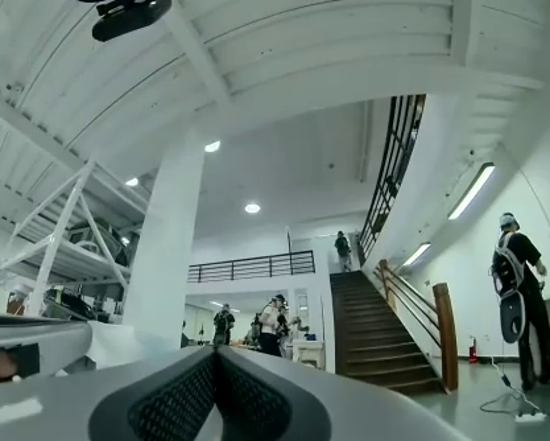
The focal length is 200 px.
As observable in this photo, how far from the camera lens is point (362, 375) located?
223.1cm

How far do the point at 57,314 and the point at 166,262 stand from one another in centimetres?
83.2

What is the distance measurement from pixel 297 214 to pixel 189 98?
22.462ft

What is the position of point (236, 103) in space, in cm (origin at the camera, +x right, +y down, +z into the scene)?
(-27.5, -98.6, 158.2)

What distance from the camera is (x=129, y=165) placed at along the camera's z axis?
5.916 ft

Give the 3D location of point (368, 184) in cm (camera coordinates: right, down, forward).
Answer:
(349.2, -137.4, 756.1)

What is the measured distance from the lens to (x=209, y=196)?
23.130 ft

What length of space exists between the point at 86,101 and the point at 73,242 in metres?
1.522

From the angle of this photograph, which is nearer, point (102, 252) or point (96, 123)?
point (102, 252)

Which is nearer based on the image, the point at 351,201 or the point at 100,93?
the point at 100,93

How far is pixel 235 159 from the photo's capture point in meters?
5.959

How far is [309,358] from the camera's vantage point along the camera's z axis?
2.501 meters

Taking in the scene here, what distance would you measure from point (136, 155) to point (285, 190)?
5894 mm

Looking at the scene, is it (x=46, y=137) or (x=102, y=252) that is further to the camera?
(x=46, y=137)

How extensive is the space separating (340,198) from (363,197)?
81.8cm

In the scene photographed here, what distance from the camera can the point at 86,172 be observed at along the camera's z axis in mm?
749

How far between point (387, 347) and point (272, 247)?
17.982 ft

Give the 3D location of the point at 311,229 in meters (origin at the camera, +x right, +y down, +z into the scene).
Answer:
(1.462, 0.324, 8.128)

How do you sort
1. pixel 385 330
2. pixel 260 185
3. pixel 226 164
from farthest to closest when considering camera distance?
pixel 260 185 > pixel 226 164 > pixel 385 330

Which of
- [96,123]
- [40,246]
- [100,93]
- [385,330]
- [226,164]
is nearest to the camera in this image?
[40,246]

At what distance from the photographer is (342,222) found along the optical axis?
799.4 centimetres

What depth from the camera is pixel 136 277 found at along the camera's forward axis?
2.862ft

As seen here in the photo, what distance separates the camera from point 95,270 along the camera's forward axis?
3.084 feet
